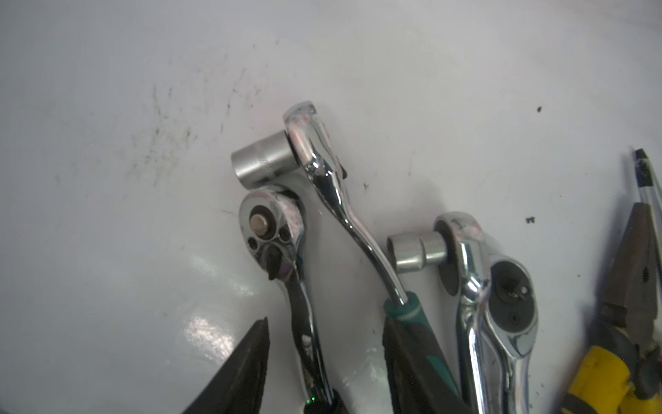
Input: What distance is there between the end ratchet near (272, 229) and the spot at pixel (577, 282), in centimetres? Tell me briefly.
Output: My estimate is 16.4 centimetres.
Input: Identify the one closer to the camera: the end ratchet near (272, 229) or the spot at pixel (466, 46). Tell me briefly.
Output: Going with the end ratchet near (272, 229).
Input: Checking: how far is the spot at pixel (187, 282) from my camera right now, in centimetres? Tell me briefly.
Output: Around 10.2 centimetres.
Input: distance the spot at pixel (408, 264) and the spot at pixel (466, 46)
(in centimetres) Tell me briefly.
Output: Roughly 12.2 centimetres in a straight line.
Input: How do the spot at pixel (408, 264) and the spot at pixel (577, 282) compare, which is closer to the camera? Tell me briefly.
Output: The spot at pixel (408, 264).
